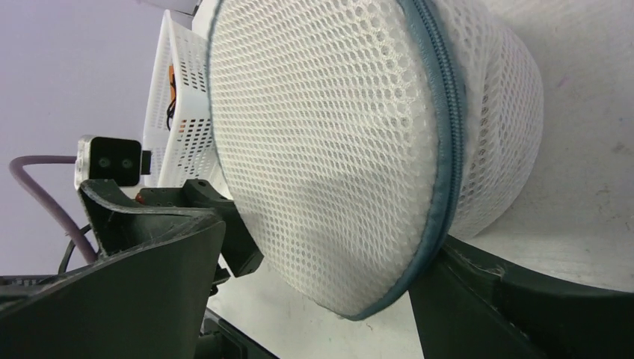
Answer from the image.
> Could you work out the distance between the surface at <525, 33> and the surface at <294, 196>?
15.8 cm
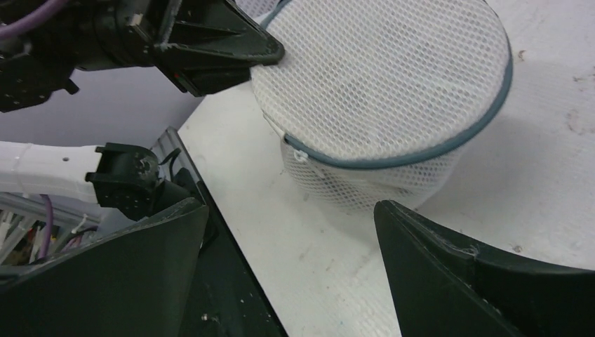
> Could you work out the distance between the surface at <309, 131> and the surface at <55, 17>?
23.0 cm
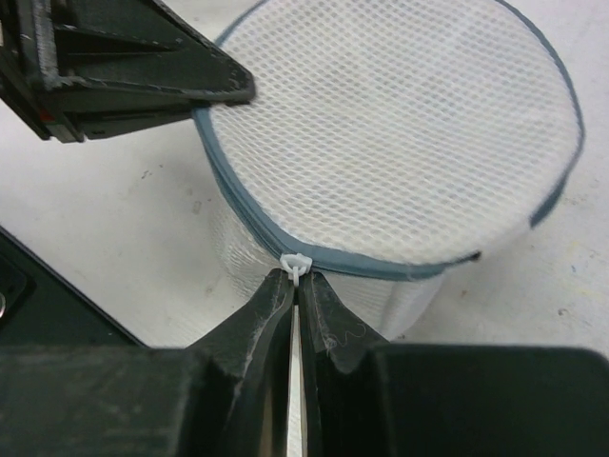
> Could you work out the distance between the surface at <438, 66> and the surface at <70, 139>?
16.9 cm
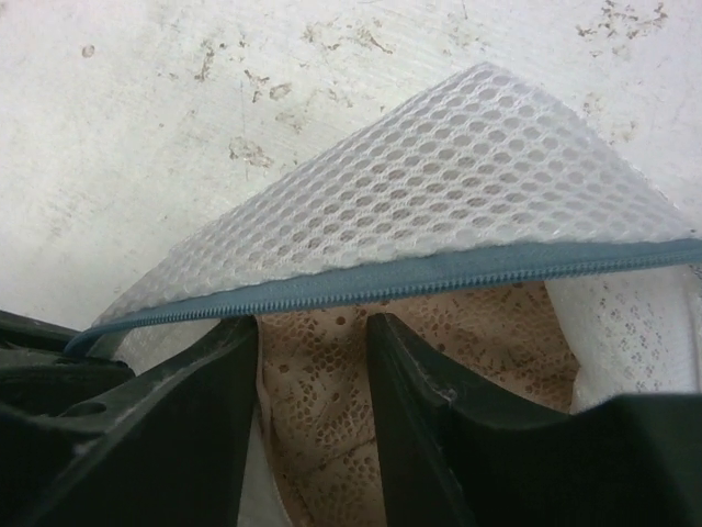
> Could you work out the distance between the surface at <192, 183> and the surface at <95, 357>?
10.1 cm
